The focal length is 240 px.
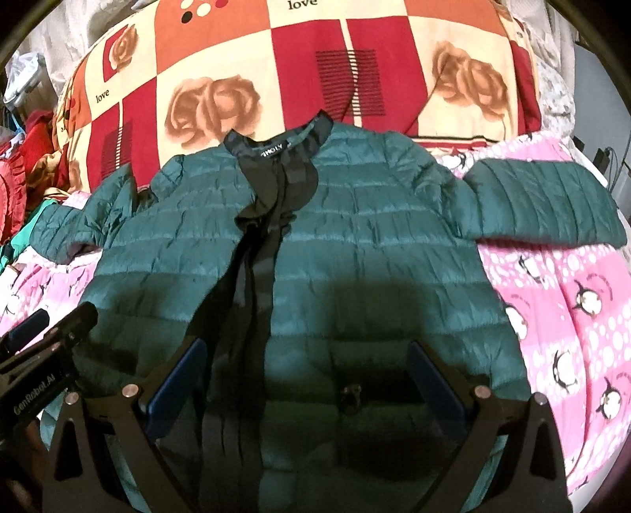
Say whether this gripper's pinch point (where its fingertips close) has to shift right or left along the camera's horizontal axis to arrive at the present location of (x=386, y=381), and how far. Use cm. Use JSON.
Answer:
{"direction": "right", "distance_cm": 5.0}

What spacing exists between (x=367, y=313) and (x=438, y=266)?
0.083 m

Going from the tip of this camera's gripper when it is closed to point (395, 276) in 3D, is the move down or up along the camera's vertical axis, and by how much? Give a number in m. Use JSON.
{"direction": "up", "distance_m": 0.031}

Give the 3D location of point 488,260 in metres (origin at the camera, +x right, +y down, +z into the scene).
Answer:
(0.222, -0.012, 0.231)

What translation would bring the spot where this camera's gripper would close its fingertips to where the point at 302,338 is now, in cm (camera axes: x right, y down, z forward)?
(-0.3, 1.0, 2.8)

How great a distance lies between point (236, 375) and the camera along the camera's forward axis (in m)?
0.145

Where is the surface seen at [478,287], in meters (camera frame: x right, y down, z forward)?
(0.149, 0.016, 0.169)

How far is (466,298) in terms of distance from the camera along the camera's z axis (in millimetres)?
163

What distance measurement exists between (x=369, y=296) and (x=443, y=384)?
108 millimetres

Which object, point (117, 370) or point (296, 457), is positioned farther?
point (117, 370)

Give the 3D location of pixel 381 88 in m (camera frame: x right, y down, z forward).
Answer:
(0.130, -0.308, 0.312)

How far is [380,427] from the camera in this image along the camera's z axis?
0.117m

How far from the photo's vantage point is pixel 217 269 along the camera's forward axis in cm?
20.6

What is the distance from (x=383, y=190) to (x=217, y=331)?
23.9cm

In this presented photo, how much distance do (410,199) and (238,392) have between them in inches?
10.20

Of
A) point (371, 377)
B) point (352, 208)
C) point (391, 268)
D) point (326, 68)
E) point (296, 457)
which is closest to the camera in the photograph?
point (296, 457)

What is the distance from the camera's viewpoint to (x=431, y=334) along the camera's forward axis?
0.493 ft

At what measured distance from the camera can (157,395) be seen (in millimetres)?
63

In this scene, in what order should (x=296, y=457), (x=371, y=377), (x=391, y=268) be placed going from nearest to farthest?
(x=296, y=457) → (x=371, y=377) → (x=391, y=268)

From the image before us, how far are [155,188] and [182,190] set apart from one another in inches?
3.17

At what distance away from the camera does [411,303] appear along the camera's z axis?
16.8 cm

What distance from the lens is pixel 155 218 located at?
0.265 metres

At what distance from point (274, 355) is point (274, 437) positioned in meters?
0.054

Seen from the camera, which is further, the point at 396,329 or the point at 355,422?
the point at 396,329

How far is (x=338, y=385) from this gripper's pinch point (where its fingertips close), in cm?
4.1

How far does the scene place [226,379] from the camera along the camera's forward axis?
0.473ft

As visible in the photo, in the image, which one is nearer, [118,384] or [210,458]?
[210,458]
